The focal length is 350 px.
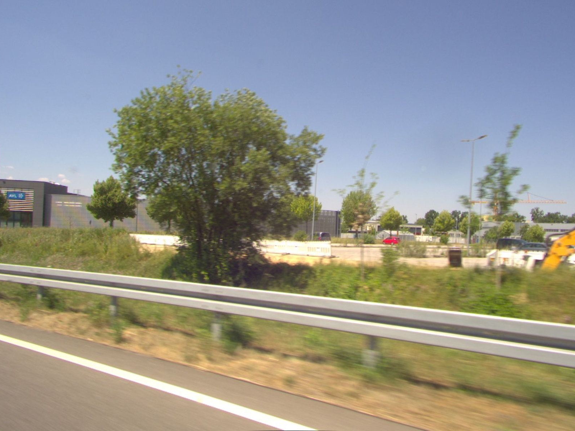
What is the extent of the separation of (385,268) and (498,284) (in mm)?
3446

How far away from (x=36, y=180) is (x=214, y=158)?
83971mm

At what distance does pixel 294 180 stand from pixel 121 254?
36.2ft

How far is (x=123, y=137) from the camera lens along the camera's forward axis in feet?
42.8

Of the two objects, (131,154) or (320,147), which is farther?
(320,147)

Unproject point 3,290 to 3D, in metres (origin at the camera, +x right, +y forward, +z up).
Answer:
(-6.02, 7.53, -1.54)

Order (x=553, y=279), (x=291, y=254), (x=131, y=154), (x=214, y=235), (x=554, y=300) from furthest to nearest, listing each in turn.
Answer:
(x=291, y=254) > (x=214, y=235) > (x=131, y=154) > (x=553, y=279) > (x=554, y=300)

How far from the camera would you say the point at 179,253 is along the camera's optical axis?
15064 millimetres

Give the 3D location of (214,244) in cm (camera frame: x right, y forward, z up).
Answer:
(-290, 1408, -110)

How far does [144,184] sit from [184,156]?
221 cm

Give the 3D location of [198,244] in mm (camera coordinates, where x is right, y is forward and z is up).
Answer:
(-3595, 14280, -1128)

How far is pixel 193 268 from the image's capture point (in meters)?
14.2

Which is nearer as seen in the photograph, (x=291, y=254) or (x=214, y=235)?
(x=214, y=235)

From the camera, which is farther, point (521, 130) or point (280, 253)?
point (280, 253)

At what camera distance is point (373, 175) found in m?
13.0

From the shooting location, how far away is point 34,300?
226 inches

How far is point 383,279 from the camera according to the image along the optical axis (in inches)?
474

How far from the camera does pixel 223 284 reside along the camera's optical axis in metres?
13.7

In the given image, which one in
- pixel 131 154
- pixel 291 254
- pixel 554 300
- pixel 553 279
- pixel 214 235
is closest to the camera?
pixel 554 300

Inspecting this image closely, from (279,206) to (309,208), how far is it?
5917 cm

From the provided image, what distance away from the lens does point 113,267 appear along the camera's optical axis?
58.5 feet

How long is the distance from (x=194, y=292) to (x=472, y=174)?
89.7 ft

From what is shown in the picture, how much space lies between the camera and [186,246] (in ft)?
47.6
